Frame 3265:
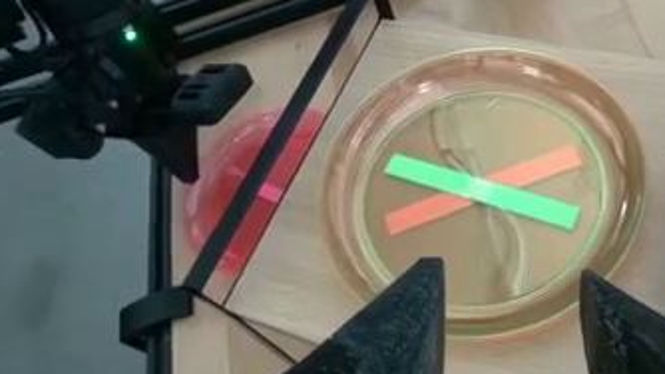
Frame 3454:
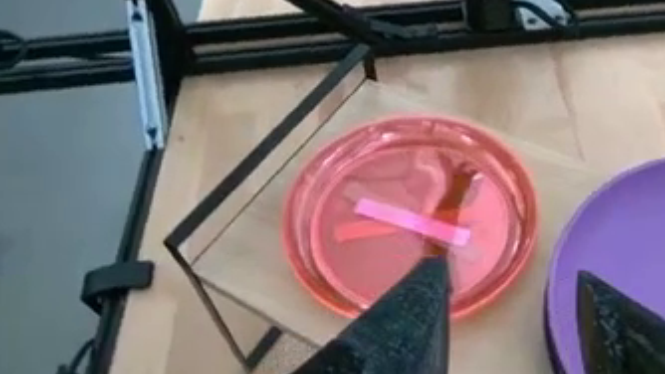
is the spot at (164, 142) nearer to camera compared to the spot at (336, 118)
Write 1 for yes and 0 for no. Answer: 0
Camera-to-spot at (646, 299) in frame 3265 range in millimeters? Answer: 251 mm
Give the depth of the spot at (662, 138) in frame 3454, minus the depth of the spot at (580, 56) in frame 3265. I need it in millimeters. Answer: 259 mm
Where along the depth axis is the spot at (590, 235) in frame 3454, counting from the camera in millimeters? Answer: 337 mm
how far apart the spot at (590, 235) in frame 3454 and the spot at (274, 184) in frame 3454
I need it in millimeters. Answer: 207 mm
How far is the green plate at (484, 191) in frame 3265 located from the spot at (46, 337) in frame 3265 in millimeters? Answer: 1546 mm
